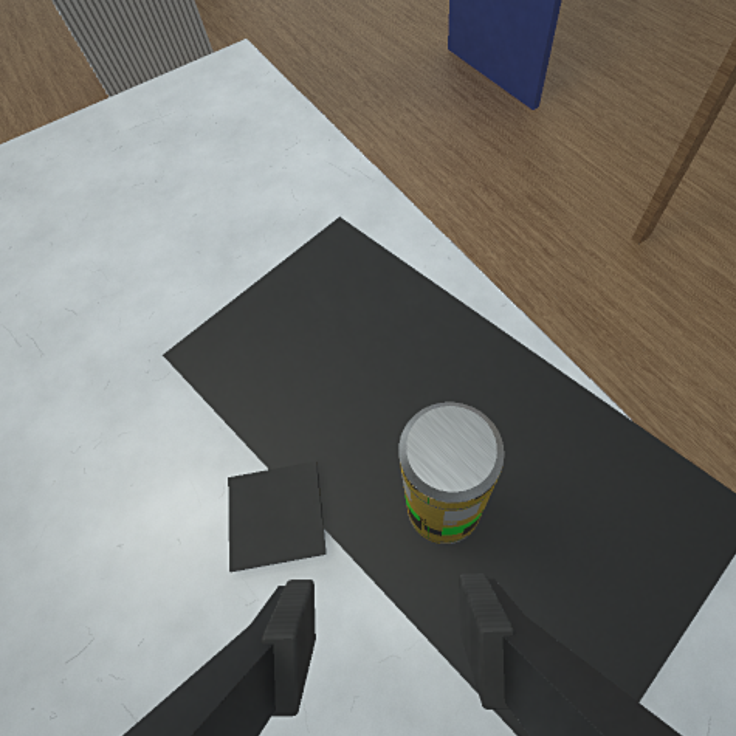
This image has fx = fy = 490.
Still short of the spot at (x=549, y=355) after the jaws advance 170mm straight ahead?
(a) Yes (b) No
a
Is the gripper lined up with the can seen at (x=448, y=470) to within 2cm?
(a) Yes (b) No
b
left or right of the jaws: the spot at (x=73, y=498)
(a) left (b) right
a
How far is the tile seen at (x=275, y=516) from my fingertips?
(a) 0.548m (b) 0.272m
b
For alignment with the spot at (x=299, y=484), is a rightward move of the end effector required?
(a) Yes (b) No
b
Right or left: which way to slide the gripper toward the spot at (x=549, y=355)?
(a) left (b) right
b
